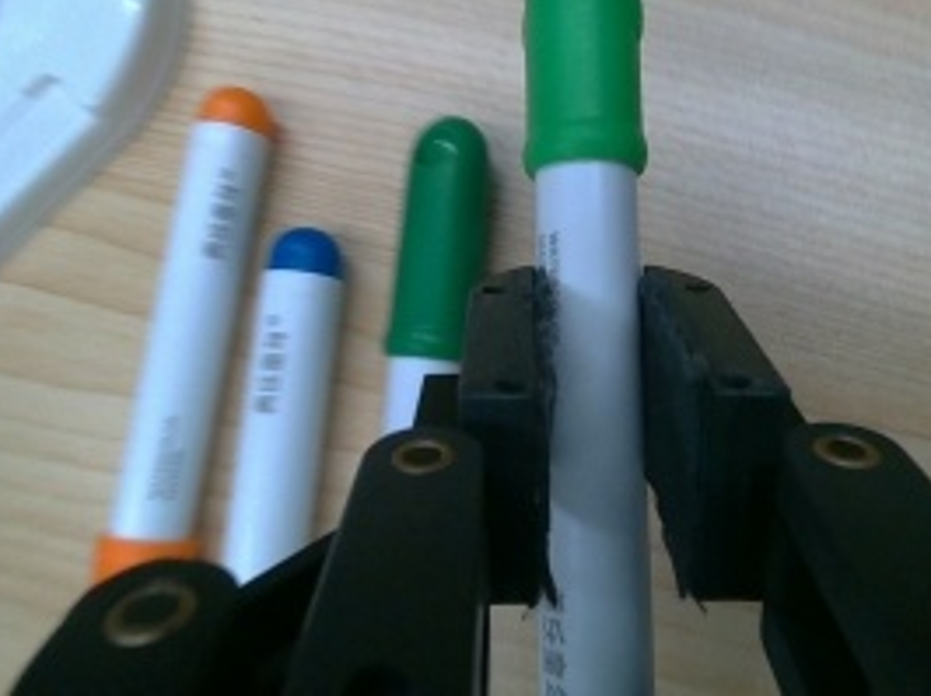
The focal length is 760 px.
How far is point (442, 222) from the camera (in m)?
0.142
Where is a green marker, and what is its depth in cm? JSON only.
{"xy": [442, 232], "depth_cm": 14.1}
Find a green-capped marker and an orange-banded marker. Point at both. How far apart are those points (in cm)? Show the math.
Green-capped marker: pixel (582, 22), depth ≈ 9.6 cm
Orange-banded marker: pixel (180, 386), depth ≈ 14.3 cm
Difference in the image plane ≈ 9.0 cm
Depth difference = 14.3 - 9.6 = 4.7 cm
Total distance = sqrt(difference in the image plane^2 + depth difference^2) = sqrt(9.0^2 + 4.7^2) = 10.2 cm
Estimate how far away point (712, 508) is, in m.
0.073
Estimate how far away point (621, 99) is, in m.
0.096
